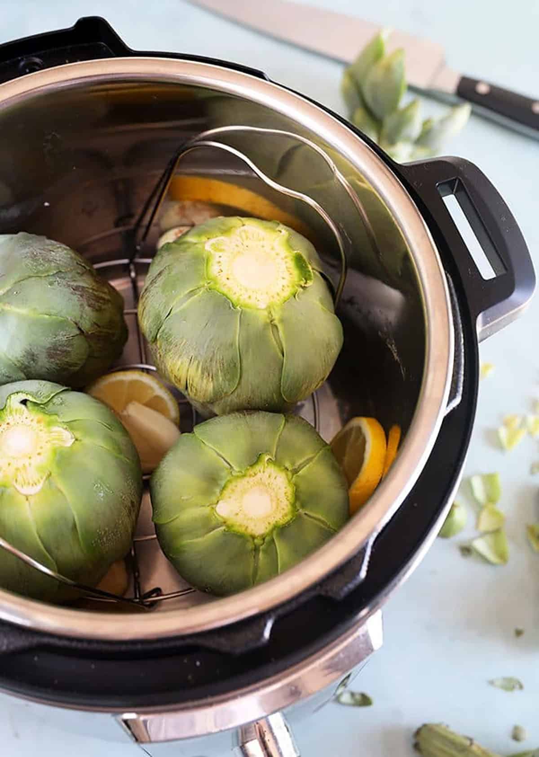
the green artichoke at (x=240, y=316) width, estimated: 9.5 cm.
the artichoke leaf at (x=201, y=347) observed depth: 54.2 cm.
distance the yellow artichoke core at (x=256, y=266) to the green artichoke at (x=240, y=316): 2.5 cm.
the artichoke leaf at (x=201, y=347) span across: 3.8 cm.
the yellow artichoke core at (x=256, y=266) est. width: 4.8 cm.
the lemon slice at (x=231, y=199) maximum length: 7.6 cm.
